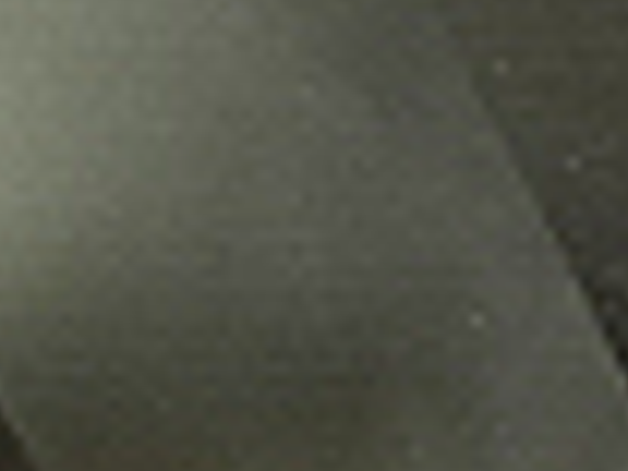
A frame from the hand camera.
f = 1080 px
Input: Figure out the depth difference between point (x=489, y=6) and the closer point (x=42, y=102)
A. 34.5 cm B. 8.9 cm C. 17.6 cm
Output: B. 8.9 cm
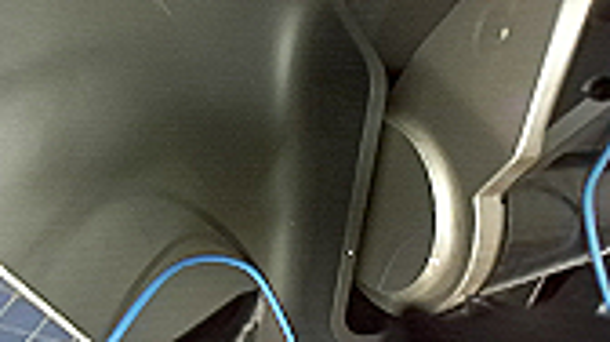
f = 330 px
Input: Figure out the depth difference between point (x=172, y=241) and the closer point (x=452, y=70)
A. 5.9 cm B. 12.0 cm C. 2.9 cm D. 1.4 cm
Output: C. 2.9 cm
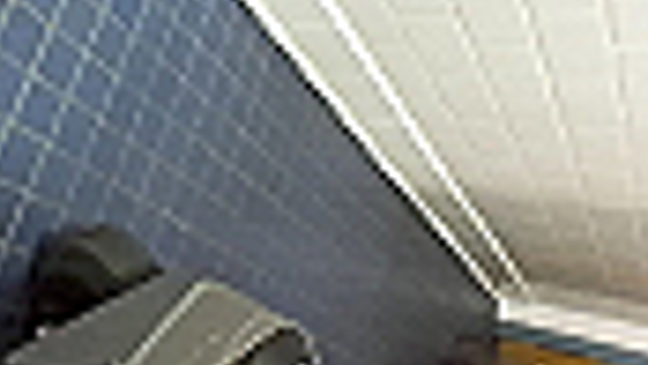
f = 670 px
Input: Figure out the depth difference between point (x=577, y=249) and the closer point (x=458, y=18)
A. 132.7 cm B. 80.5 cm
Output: B. 80.5 cm
